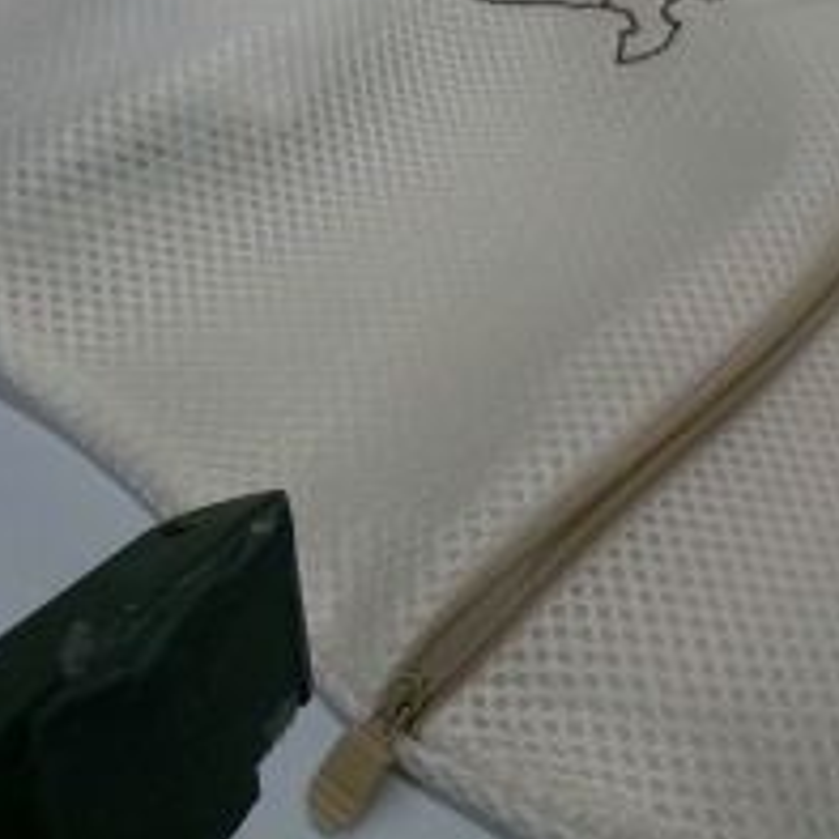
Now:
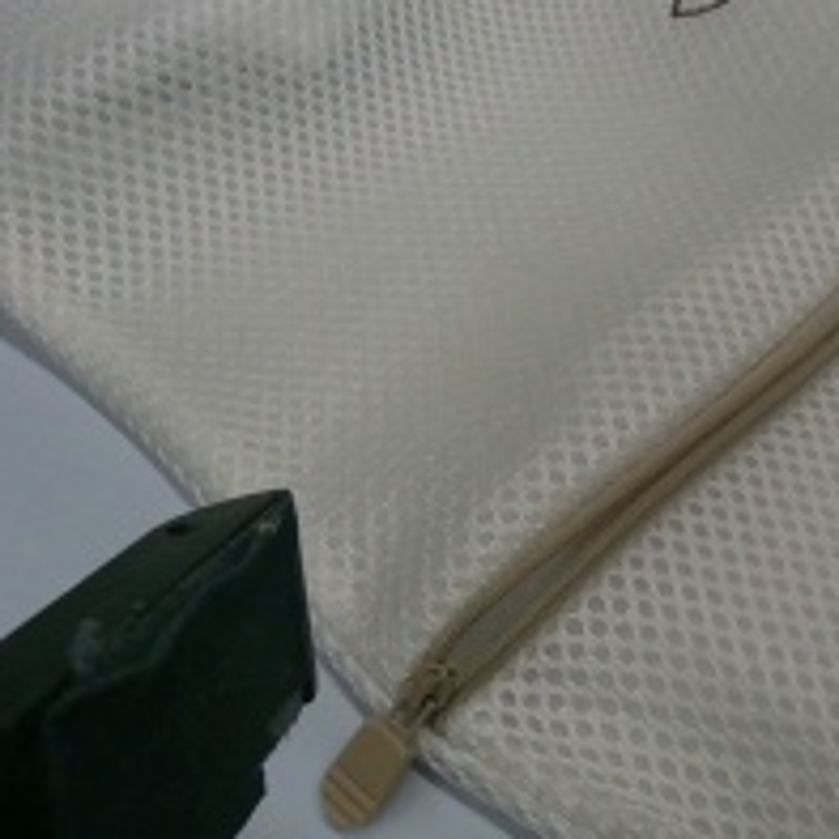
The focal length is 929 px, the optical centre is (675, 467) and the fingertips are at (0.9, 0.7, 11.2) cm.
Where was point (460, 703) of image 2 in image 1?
[434, 709]
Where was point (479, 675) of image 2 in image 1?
[450, 681]
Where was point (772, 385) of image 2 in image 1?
[718, 400]
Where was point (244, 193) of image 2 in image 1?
[219, 248]
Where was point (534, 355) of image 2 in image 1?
[494, 384]
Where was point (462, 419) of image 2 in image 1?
[428, 447]
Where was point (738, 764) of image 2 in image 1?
[694, 751]
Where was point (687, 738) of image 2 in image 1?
[646, 730]
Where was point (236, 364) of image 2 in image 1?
[216, 407]
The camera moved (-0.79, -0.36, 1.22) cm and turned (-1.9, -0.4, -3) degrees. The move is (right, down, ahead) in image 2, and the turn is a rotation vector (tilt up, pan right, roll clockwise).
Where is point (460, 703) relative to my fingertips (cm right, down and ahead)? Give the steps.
In image 1: (434, 709)
Lens distortion: small
Without the rotation = (434, 709) rotated by (1.9, 0.4, 3) degrees = (431, 663)
Disparity in y = 663 - 703 = -40 px
Pixels from centre = 663 - 467 = 196 px
Depth = (focal length * move down - pixels from centre * move ahead) / disparity = (929 * (-0.36) - 196 * 1.22) / (-40) = (-334.44 - 239.12) / (-40) = -573.56 / (-40) = 14.3 cm
Right of the camera = (x - centre x) * depth / focal length = (460 - 675) * 14.3 / 929 = -3.3 cm
Down from the camera = (y - centre y) * depth / focal length = (703 - 467) * 14.3 / 929 = 3.6 cm
Offset = (right, down, depth) - fingertips = (-3.3, 3.6, 14.3) - (0.9, 0.7, 11.2) = (-4.2, 2.9, 3.1) cm
Would the fingertips close on that exact spot? no
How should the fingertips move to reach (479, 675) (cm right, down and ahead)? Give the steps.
In image 1: (450, 681)
Lens distortion: small
Without the rotation = (450, 681) rotated by (1.9, 0.4, 3) degrees = (448, 637)
Disparity in y = 637 - 675 = -38 px
Pixels from centre = 637 - 467 = 170 px
Depth = (focal length * move down - pixels from centre * move ahead) / disparity = (929 * (-0.36) - 170 * 1.22) / (-38) = (-334.44 - 207.4) / (-38) = -541.84 / (-38) = 14.3 cm
Right of the camera = (x - centre x) * depth / focal length = (479 - 675) * 14.3 / 929 = -3.0 cm
Down from the camera = (y - centre y) * depth / focal length = (675 - 467) * 14.3 / 929 = 3.2 cm
Offset = (right, down, depth) - fingertips = (-3.0, 3.2, 14.3) - (0.9, 0.7, 11.2) = (-3.9, 2.5, 3.1) cm
Would the fingertips close on that exact spot? no
